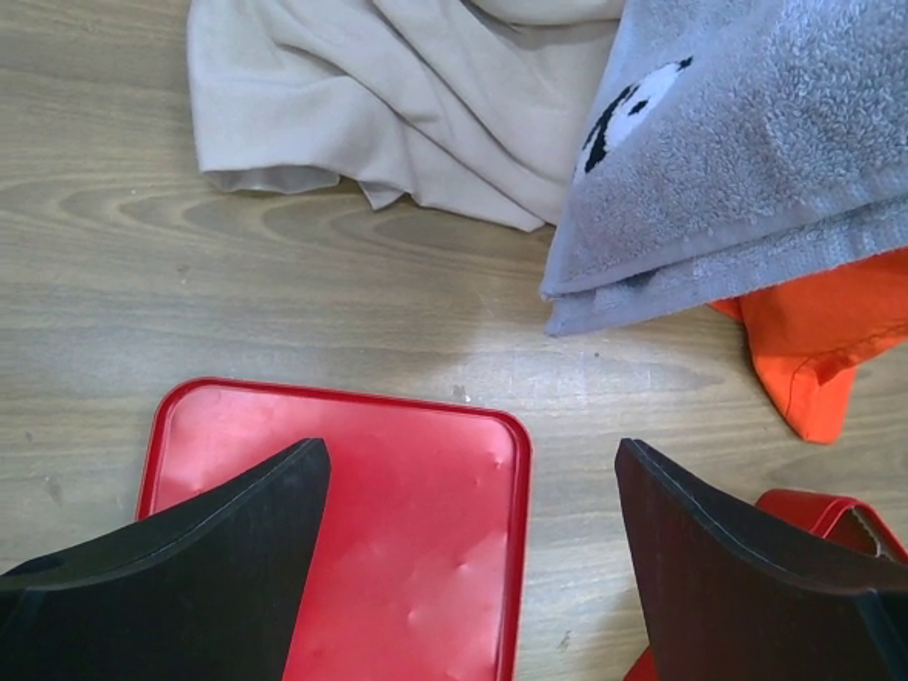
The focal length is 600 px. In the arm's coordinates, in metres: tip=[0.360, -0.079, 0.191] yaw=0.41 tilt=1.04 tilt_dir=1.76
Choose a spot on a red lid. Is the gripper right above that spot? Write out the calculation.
Red lid: at (407, 621)
Spot straight below the gripper: (369, 452)
Offset right in the image ≈ 0.021 m
Offset up in the image ≈ -0.087 m
Image right, in the arm's axes = (cos(yaw), sin(yaw)) = (cos(0.41), sin(0.41)) = (0.917, 0.399)
Image up, in the arm's axes = (-sin(yaw), cos(yaw)) = (-0.399, 0.917)
Move = offset right × image right + offset up × image up = 0.021 × (0.917, 0.399) + (-0.087) × (-0.399, 0.917) = (0.054, -0.071) m
Goal = tip + move = (0.360, -0.079) + (0.054, -0.071) = (0.414, -0.150) m
Distance to move = √(0.054² + (-0.071)²) = 0.089 m
Lined up (within 0.02 m)? 0.089 ≥ 0.02, so no
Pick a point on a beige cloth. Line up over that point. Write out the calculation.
Beige cloth: at (449, 103)
Spot straight below the gripper: (369, 452)
Offset right in the image ≈ 0.035 m
Offset up in the image ≈ 0.182 m
Image right, in the arm's axes = (cos(yaw), sin(yaw)) = (cos(0.41), sin(0.41)) = (0.917, 0.399)
Image up, in the arm's axes = (-sin(yaw), cos(yaw)) = (-0.399, 0.917)
Move = offset right × image right + offset up × image up = 0.035 × (0.917, 0.399) + 0.182 × (-0.399, 0.917) = (-0.041, 0.181) m
Goal = tip + move = (0.360, -0.079) + (-0.041, 0.181) = (0.319, 0.102) m
Distance to move = √((-0.041)² + 0.181²) = 0.186 m
Already lined up (within 0.02 m)? 0.186 ≥ 0.02, so no
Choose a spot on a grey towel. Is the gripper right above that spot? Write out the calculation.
Grey towel: at (773, 142)
Spot straight below the gripper: (369, 452)
Offset right in the image ≈ 0.054 m
Offset up in the image ≈ 0.067 m
Image right, in the arm's axes = (cos(yaw), sin(yaw)) = (cos(0.41), sin(0.41)) = (0.917, 0.399)
Image up, in the arm's axes = (-sin(yaw), cos(yaw)) = (-0.399, 0.917)
Move = offset right × image right + offset up × image up = 0.054 × (0.917, 0.399) + 0.067 × (-0.399, 0.917) = (0.023, 0.083) m
Goal = tip + move = (0.360, -0.079) + (0.023, 0.083) = (0.383, 0.004) m
Distance to move = √(0.023² + 0.083²) = 0.086 m
Lined up (within 0.02 m)? 0.086 ≥ 0.02, so no
